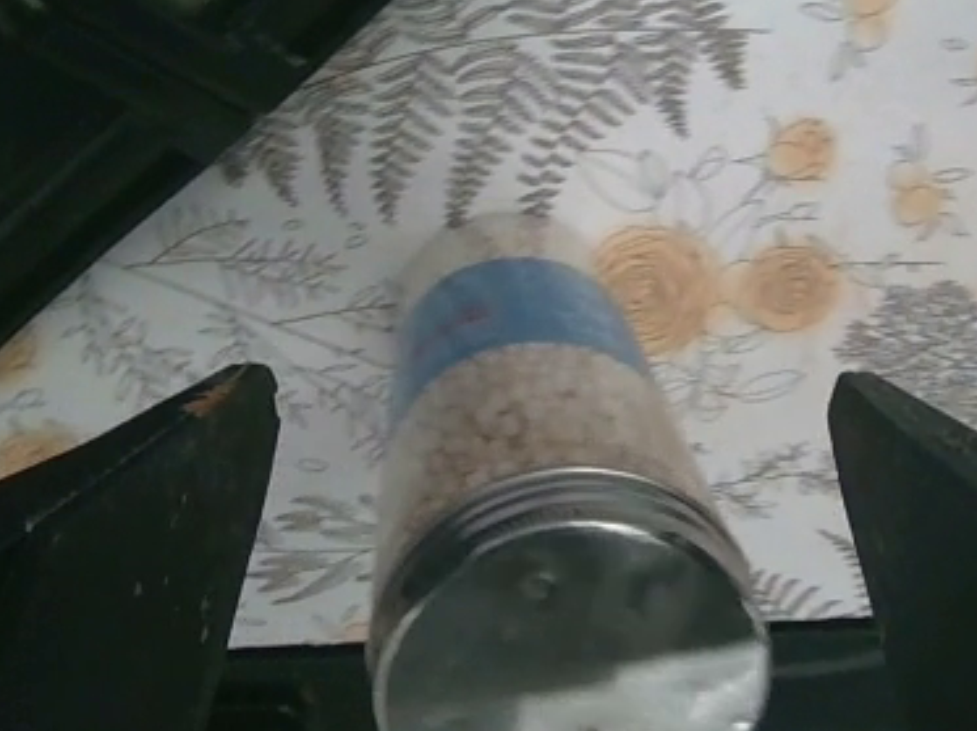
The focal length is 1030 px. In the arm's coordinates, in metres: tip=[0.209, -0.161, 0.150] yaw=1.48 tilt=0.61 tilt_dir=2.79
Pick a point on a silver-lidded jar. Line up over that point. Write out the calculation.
Silver-lidded jar: at (567, 643)
Spot straight below the gripper: (469, 200)
Error right in the image ~ -0.001 m
Error up in the image ~ -0.028 m
Image right, in the arm's axes = (cos(yaw), sin(yaw)) = (cos(1.48), sin(1.48)) = (0.091, 0.996)
Image up, in the arm's axes = (-sin(yaw), cos(yaw)) = (-0.996, 0.091)
Move = error right * image right + error up * image up = -0.001 * (0.091, 0.996) + (-0.028) * (-0.996, 0.091) = (0.028, -0.004) m
Goal = tip + move = (0.209, -0.161) + (0.028, -0.004) = (0.237, -0.165) m
Distance to move = sqrt(0.028**2 + (-0.004)**2) = 0.028 m
Lined up before moving (within 0.02 m)? 0.028 >= 0.02, so no
